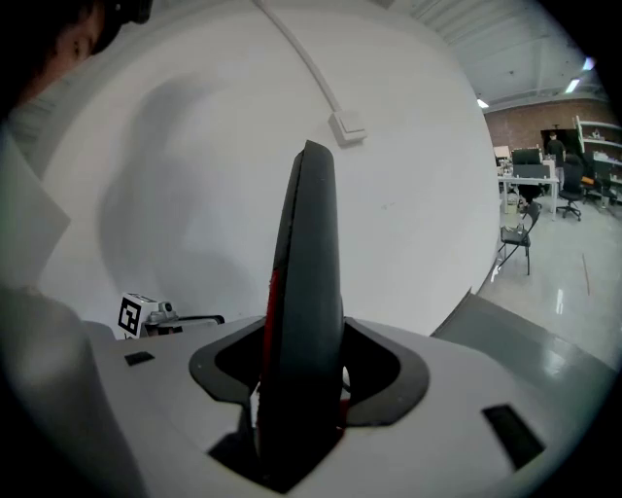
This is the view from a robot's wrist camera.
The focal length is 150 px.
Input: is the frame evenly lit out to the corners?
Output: No, the corners go dark with heavy fisheye vignetting.
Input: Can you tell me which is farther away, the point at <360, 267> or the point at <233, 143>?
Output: The point at <360, 267>.
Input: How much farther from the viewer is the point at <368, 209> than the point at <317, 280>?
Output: 34.6 centimetres.
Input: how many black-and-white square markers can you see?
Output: one
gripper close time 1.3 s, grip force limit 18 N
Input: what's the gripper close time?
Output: 1.3 s
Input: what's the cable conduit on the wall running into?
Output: a small white box
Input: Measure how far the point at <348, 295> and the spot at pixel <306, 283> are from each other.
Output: 44.9 centimetres.
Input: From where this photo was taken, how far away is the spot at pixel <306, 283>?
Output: 8.9 centimetres.
